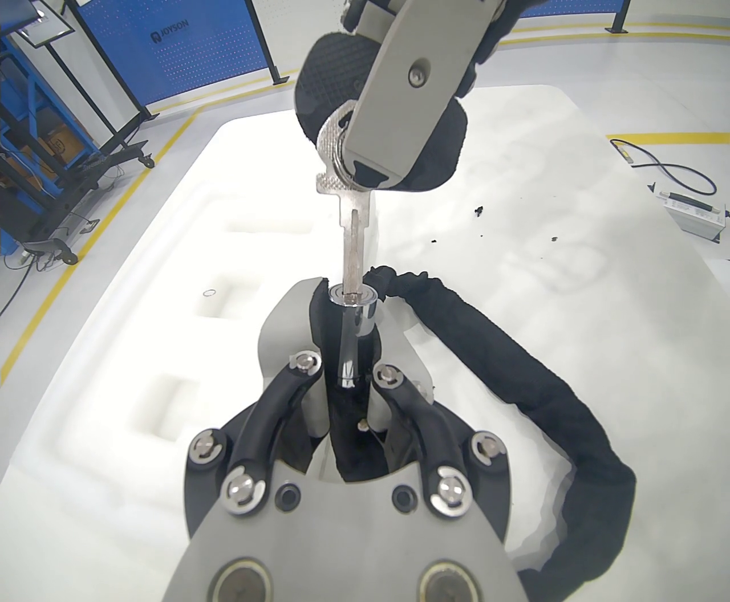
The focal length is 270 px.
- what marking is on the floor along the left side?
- there's a yellow line running along the grey floor.
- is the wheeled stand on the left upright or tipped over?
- it's upright, standing on its casters.
- Is it the case that point (375, 194) lies farther from the camera than the silver key at pixel (355, 251)? (yes/no)
- yes
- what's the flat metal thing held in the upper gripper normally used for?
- it's a key, normally used to open or close a lock.
- Tell me the distance from the camera to the chrome lock cylinder at pixel (355, 333).
- 98 mm
